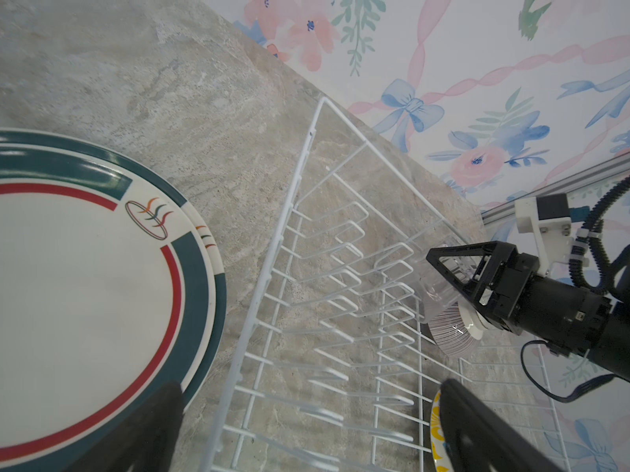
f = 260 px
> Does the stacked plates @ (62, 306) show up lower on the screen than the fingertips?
nope
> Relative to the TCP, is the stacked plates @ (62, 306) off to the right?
nope
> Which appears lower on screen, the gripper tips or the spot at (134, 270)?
the gripper tips
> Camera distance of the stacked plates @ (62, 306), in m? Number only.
0.160
